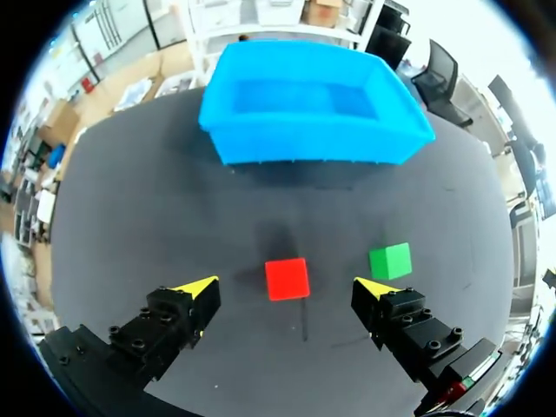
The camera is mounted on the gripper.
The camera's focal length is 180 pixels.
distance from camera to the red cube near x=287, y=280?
12.8 cm.
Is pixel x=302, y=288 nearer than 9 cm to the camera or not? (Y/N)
N.
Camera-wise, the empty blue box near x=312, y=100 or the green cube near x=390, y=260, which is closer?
The green cube.
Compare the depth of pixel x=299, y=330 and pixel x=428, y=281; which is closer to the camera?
Pixel x=299, y=330.
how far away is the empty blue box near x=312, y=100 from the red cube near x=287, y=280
22.6 cm.
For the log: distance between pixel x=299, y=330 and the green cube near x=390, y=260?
10.4 cm.
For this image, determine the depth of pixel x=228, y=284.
14.9 cm.
